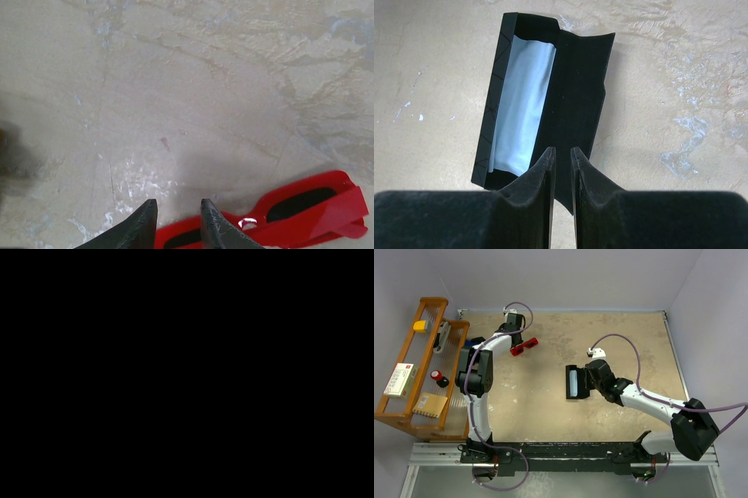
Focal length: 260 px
Figure out the distance from the fingertips to the sunglasses @ <308, 212>. Report lengths in inches.
Distance is 3.1 in.
